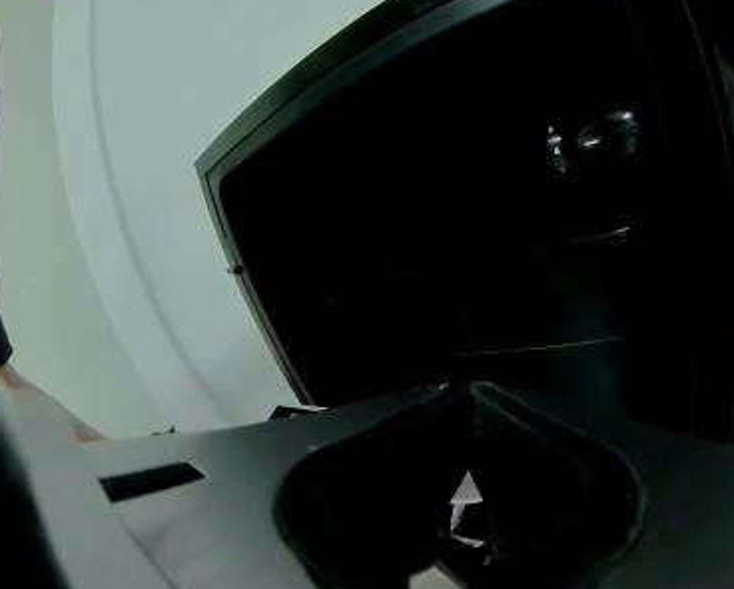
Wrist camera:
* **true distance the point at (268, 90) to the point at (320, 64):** 5 cm.
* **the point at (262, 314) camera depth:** 31 cm.
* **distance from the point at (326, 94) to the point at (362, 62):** 3 cm.
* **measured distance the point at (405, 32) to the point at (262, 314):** 27 cm.
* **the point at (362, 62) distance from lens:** 14 cm.
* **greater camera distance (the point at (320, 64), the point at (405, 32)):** The point at (320, 64).
